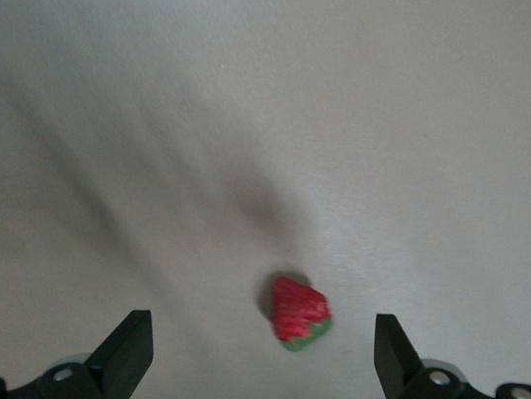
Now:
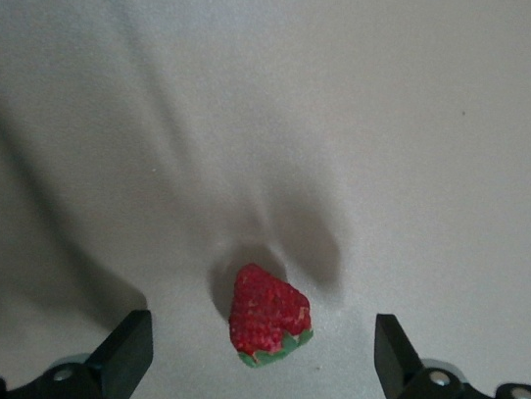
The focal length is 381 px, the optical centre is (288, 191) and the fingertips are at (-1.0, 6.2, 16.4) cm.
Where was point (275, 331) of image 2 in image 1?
[303, 321]
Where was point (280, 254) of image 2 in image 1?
[303, 267]
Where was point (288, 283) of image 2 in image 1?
[310, 287]
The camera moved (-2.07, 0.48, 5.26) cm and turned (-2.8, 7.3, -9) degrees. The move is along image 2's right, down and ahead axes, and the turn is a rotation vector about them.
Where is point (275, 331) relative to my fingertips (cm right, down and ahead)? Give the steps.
In image 1: (303, 321)
Lens distortion: small
With the camera's turn undone = (303, 321) rotated by (2.8, -7.3, 9) degrees = (236, 298)
Parallax in x = 236 - 275 = -39 px
Pixels from centre = 236 - 288 = -52 px
Depth = (focal length * move right - pixels from centre * move ahead) / parallax = (381 * (-2.07) - (-52) * 5.26) / (-39) = (-788.67 - (-273.52)) / (-39) = -515.15 / (-39) = 13.2 cm
Right of the camera = (x - centre x) * depth / focal length = (275 - 288) * 13.2 / 381 = -0.5 cm
Down from the camera = (y - centre y) * depth / focal length = (331 - 191) * 13.2 / 381 = 4.9 cm
Offset = (right, down, depth) - fingertips = (-0.5, 4.9, 13.2) - (-1.0, 6.2, 16.4) = (0.5, -1.3, -3.2) cm
Would the fingertips close on that exact spot? maybe
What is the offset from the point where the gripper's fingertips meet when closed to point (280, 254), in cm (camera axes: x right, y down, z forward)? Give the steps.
In image 1: (303, 267)
Lens distortion: small
With the camera's turn undone = (303, 267) rotated by (2.8, -7.3, 9) degrees = (244, 246)
Parallax in x = 244 - 280 = -36 px
Pixels from centre = 244 - 288 = -44 px
Depth = (focal length * move right - pixels from centre * move ahead) / parallax = (381 * (-2.07) - (-44) * 5.26) / (-36) = (-788.67 - (-231.44)) / (-36) = -557.23 / (-36) = 15.5 cm
Right of the camera = (x - centre x) * depth / focal length = (280 - 288) * 15.5 / 381 = -0.3 cm
Down from the camera = (y - centre y) * depth / focal length = (254 - 191) * 15.5 / 381 = 2.6 cm
Offset = (right, down, depth) - fingertips = (-0.3, 2.6, 15.5) - (-1.0, 6.2, 16.4) = (0.7, -3.6, -0.9) cm
Would the fingertips close on that exact spot? no
